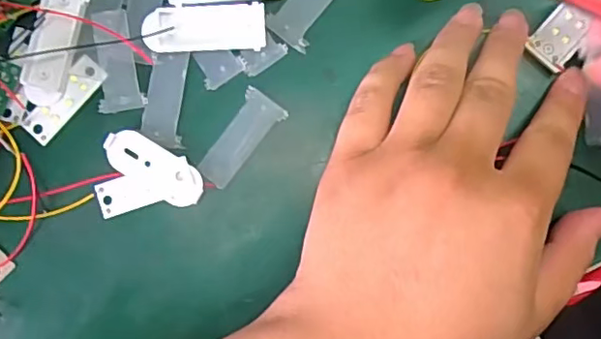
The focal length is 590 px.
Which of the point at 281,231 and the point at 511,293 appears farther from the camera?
the point at 281,231

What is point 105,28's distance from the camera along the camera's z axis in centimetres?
28.0

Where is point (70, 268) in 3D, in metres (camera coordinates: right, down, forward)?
(-0.108, 0.046, 0.276)

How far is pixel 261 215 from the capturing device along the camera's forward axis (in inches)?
11.00

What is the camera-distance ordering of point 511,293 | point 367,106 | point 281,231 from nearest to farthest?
point 511,293 → point 367,106 → point 281,231

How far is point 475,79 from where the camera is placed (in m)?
0.255

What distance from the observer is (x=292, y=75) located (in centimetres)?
28.2

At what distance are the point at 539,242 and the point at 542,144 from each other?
45 millimetres

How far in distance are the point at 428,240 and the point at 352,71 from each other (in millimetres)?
100

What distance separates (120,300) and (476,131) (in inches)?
6.88

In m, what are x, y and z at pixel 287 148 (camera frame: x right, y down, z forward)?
(-0.006, -0.010, 0.281)

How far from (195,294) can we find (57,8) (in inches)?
5.95

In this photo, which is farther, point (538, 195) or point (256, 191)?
point (256, 191)

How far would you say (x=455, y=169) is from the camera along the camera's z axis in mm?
226

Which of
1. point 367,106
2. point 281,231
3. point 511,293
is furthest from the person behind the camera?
point 281,231

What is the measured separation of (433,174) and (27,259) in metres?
0.190

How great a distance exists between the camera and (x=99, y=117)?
28.0 cm

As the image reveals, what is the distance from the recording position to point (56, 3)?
0.281 meters

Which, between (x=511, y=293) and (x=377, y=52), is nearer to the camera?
(x=511, y=293)

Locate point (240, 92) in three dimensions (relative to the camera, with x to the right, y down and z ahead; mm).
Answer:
(-29, -37, 281)

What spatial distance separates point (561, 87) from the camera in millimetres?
272

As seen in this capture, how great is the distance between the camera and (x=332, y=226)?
24.0cm

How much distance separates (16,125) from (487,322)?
8.92 inches
